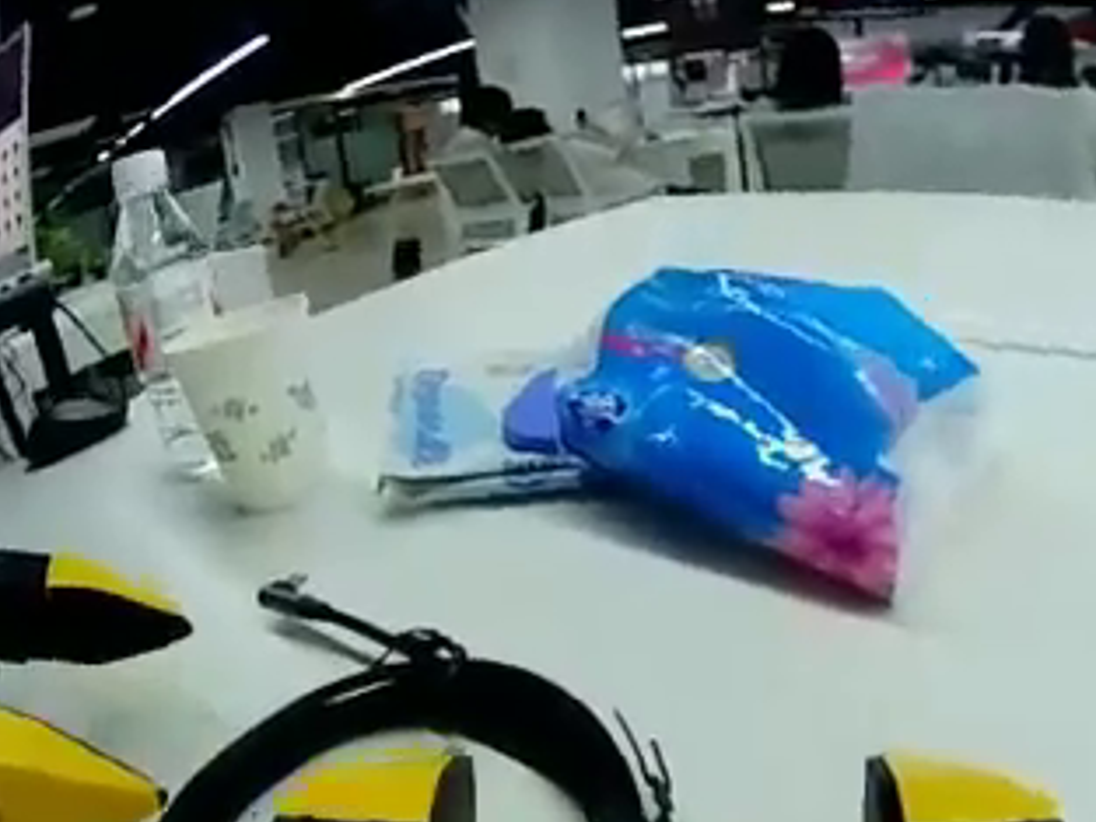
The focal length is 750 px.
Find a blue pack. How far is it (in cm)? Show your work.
Location: (747, 400)
Edge pixels: (713, 524), (819, 284)
Apparent size = √((819 − 713)² + (524 − 284)²) = 262 px
Real size ≈ 8.5 cm
Depth = focal length × real size ÷ apparent size = 750 × 8.5 ÷ 262 = 24.3 cm
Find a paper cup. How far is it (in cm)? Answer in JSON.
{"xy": [243, 365], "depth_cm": 27.5}
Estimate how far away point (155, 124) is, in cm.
454.0
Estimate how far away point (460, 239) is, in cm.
372.5
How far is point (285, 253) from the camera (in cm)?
486.4
